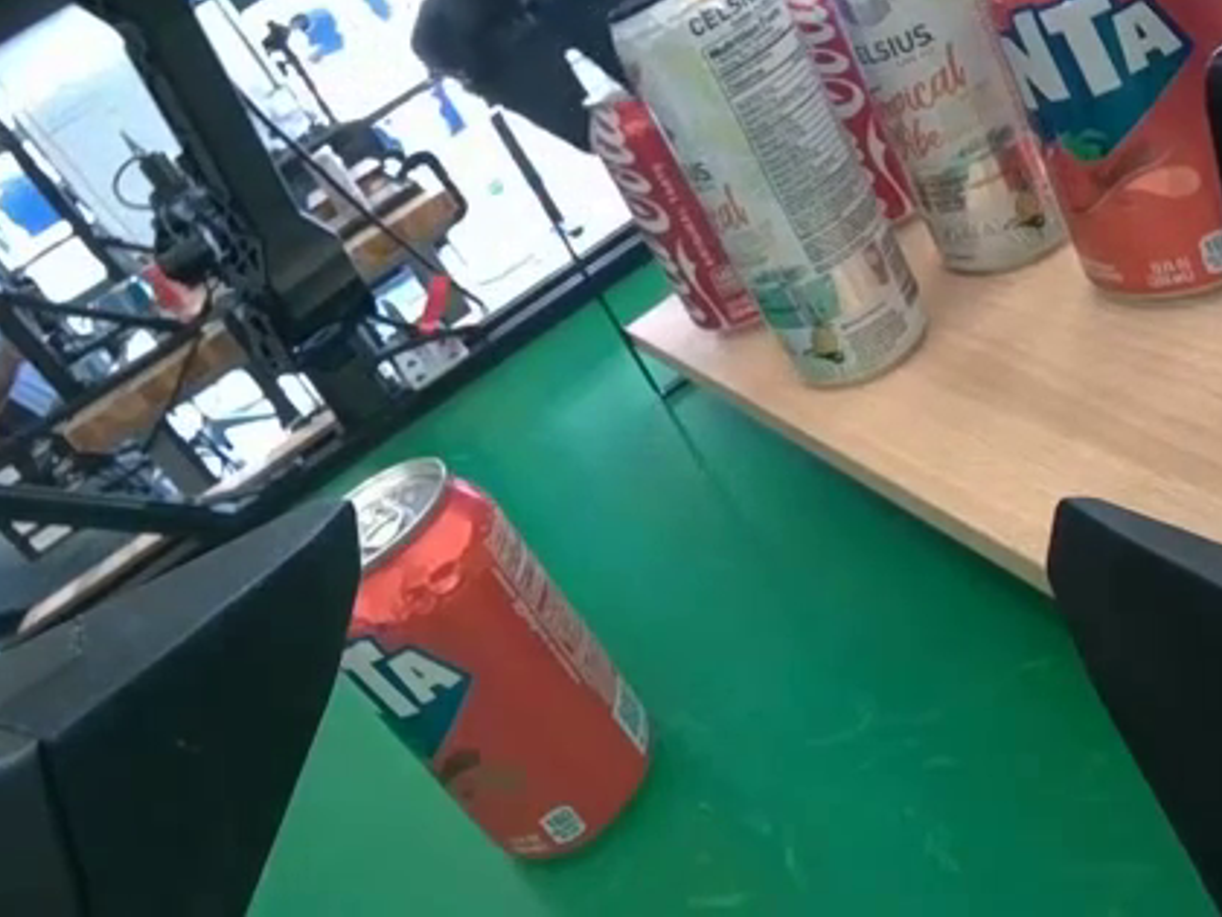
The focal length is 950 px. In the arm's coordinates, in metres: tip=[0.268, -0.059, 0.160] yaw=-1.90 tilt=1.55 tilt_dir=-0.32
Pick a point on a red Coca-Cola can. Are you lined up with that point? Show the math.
Red Coca-Cola can: pixel (627, 135)
Going straight down, the gripper lands: below the image
Offset right in the image ~ -0.007 m
Offset up in the image ~ 0.316 m
Image right, in the arm's axes = (cos(yaw), sin(yaw)) = (cos(-1.90), sin(-1.90)) = (-0.323, -0.946)
Image up, in the arm's axes = (-sin(yaw), cos(yaw)) = (0.946, -0.323)
Move = offset right * image right + offset up * image up = -0.007 * (-0.323, -0.946) + 0.316 * (0.946, -0.323) = (0.301, -0.095) m
Target = tip + move = (0.268, -0.059) + (0.301, -0.095) = (0.569, -0.154) m
Distance to move = sqrt(0.301**2 + (-0.095)**2) = 0.316 m
Lined up (within 0.02 m)? 0.316 >= 0.02, so no
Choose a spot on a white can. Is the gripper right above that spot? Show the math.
White can: pixel (705, 33)
Going straight down, the gripper lands: below the image
Offset right in the image ~ 0.035 m
Offset up in the image ~ 0.217 m
Image right, in the arm's axes = (cos(yaw), sin(yaw)) = (cos(-1.90), sin(-1.90)) = (-0.323, -0.946)
Image up, in the arm's axes = (-sin(yaw), cos(yaw)) = (0.946, -0.323)
Move = offset right * image right + offset up * image up = 0.035 * (-0.323, -0.946) + 0.217 * (0.946, -0.323) = (0.194, -0.103) m
Target = tip + move = (0.268, -0.059) + (0.194, -0.103) = (0.462, -0.162) m
Distance to move = sqrt(0.194**2 + (-0.103)**2) = 0.220 m
Lined up (within 0.02 m)? 0.220 >= 0.02, so no
